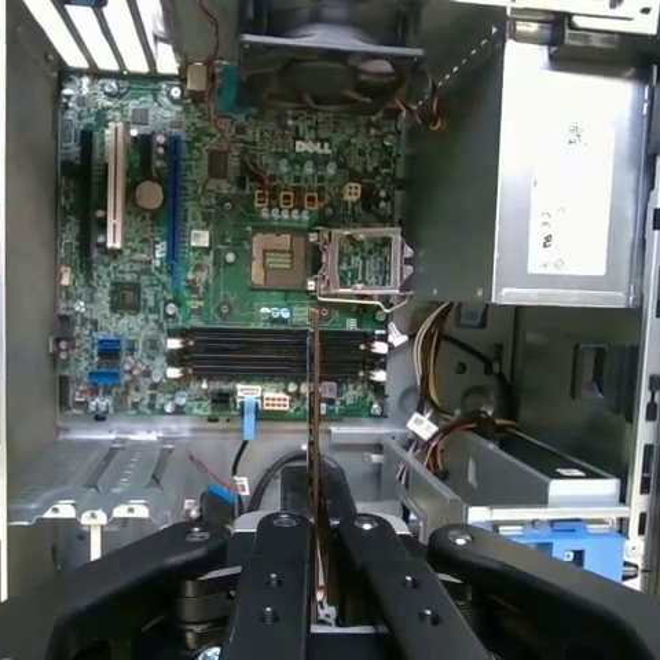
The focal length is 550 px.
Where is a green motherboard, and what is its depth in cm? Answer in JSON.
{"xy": [193, 289], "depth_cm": 39.6}
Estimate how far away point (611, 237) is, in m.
0.276
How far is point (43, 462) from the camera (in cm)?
34.5
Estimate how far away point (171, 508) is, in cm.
28.6
